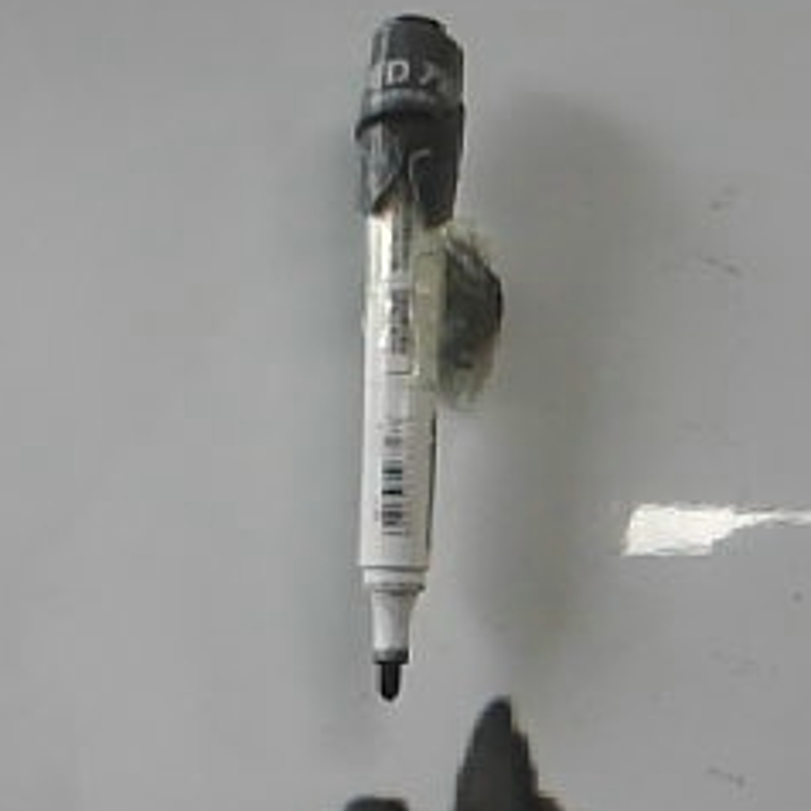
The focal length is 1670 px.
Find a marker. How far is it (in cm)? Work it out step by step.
Position in the image: (407, 131)
Edges: (408, 18), (408, 642)
Apparent size = 642 - 18 = 624 px
Actual size ≈ 12.2 cm
Depth = focal length * actual size / apparent size = 1670 * 12.2 / 624 = 32.7 cm
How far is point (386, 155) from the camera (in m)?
0.32
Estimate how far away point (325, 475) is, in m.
0.36
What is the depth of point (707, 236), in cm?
36.0
